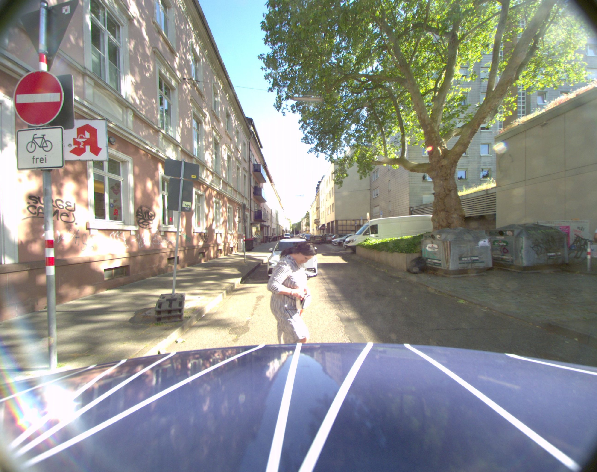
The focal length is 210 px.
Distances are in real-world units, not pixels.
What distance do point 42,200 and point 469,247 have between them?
1077 centimetres

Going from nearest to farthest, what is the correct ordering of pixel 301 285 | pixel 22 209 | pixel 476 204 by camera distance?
pixel 301 285, pixel 22 209, pixel 476 204

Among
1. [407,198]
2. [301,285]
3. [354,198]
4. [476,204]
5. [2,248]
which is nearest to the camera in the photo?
[301,285]

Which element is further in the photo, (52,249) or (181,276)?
(181,276)

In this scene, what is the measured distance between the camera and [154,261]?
7.04 m

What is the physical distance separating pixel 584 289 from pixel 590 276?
5.87 ft

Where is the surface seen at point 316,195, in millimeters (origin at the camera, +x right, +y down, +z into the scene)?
(4916, -12561, 60893)

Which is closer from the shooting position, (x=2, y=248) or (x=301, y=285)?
(x=301, y=285)

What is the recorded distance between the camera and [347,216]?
35093 millimetres

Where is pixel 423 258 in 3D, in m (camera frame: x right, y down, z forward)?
(4.78, 0.79, 8.09)

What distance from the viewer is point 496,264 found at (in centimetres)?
777

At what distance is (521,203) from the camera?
11.8m

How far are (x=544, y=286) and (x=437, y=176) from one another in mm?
7084

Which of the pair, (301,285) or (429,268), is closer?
(301,285)

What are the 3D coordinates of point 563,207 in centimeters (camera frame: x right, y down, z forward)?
(1247, -147, 993)

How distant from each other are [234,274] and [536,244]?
10560mm

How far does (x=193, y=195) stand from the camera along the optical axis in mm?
9964

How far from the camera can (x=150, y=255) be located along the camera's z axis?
680cm

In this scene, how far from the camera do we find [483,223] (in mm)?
15252

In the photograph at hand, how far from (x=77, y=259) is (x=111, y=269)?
83 centimetres

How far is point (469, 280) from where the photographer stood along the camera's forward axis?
692 cm

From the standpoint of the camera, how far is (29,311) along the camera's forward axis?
370cm

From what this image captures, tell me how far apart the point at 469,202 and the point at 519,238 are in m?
10.1
